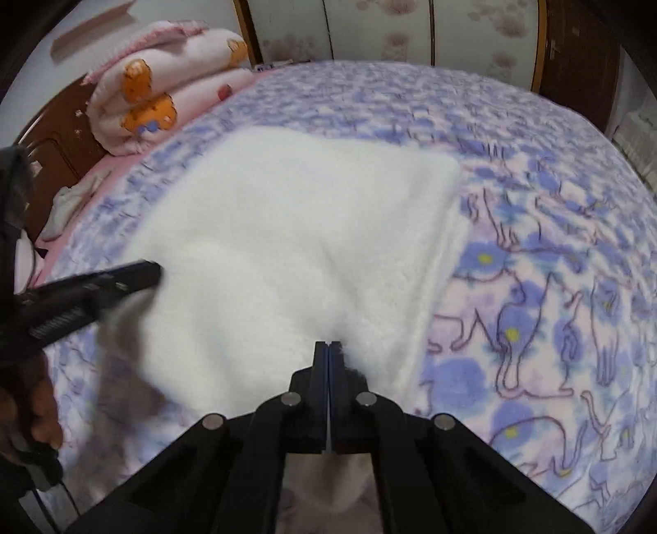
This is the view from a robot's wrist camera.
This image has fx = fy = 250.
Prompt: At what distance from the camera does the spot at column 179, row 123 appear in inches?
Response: 23.9

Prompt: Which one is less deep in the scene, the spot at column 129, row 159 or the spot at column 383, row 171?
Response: spot at column 383, row 171

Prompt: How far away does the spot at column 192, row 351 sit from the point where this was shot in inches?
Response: 5.5

